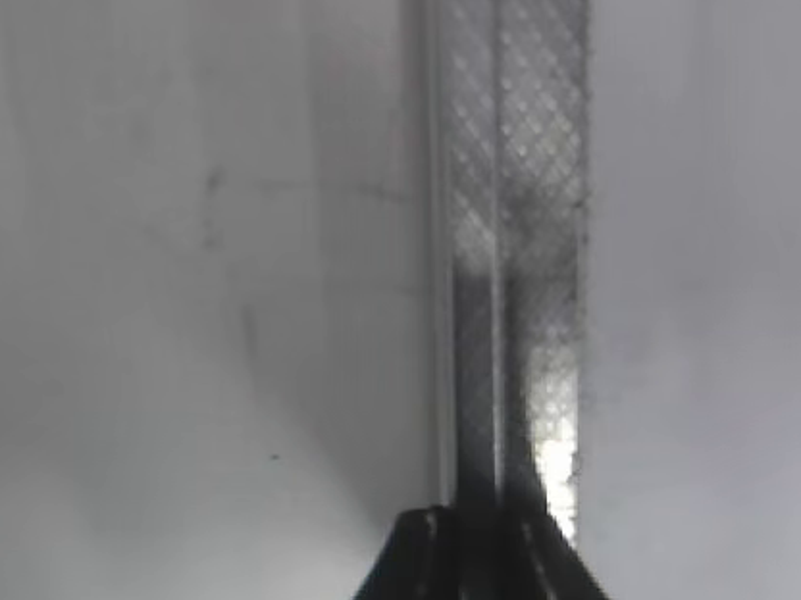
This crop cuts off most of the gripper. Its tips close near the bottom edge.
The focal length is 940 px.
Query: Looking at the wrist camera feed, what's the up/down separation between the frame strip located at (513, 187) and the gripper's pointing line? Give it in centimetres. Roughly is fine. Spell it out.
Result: Five centimetres up.
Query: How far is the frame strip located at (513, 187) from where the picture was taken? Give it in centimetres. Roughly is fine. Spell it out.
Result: Eleven centimetres.
